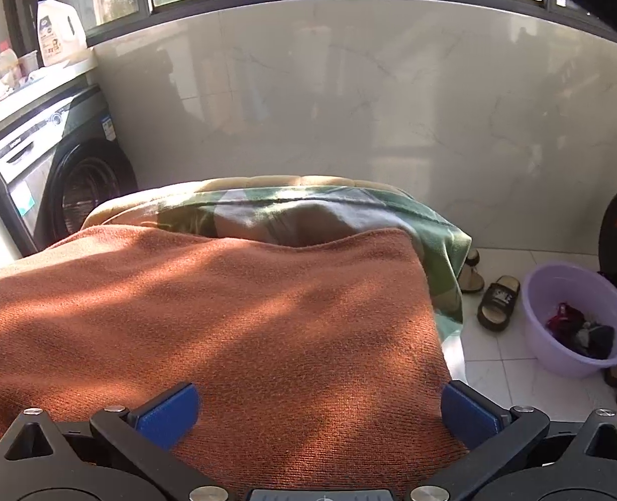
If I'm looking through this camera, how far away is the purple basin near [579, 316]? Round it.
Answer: About 1.10 m
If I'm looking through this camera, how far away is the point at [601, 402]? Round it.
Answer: About 0.86 m
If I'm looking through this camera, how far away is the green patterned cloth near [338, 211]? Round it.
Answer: About 0.31 m
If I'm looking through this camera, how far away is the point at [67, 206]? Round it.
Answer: About 1.02 m
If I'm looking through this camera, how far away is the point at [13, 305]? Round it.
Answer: About 0.16 m
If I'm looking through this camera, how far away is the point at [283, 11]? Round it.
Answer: About 1.02 m
